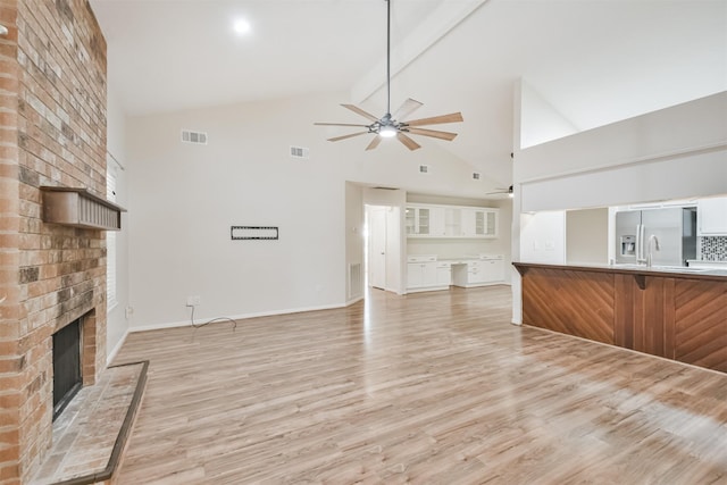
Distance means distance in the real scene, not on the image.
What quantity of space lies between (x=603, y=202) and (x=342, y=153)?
4.23 meters

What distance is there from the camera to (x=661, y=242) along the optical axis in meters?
4.98

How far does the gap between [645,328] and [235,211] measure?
5735 mm

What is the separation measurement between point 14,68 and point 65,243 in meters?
1.04

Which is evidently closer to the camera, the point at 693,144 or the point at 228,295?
the point at 693,144

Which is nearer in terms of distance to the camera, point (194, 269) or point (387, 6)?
point (387, 6)

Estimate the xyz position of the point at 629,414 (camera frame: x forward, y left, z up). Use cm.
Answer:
(250, -197, -127)

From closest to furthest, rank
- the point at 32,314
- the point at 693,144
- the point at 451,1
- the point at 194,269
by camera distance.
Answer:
the point at 32,314, the point at 693,144, the point at 451,1, the point at 194,269

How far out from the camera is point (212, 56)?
368cm

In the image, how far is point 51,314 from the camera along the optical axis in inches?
76.3

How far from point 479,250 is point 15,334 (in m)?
9.69

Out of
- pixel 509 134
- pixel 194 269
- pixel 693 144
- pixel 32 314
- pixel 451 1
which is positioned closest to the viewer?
pixel 32 314

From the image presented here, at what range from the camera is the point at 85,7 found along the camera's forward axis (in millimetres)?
2512

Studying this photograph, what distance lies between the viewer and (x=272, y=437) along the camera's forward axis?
2.23 meters

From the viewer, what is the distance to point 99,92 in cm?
297

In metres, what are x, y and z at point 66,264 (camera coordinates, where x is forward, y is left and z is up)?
(2.17, 1.91, -0.14)

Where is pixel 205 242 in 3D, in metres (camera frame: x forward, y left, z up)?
(5.27, 2.48, 0.00)

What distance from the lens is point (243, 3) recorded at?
9.80ft

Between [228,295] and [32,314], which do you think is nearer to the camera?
[32,314]

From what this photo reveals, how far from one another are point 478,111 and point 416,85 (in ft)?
4.18

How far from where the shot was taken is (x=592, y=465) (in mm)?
1937

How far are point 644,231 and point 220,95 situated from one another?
6589 mm

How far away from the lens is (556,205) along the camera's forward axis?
180 inches
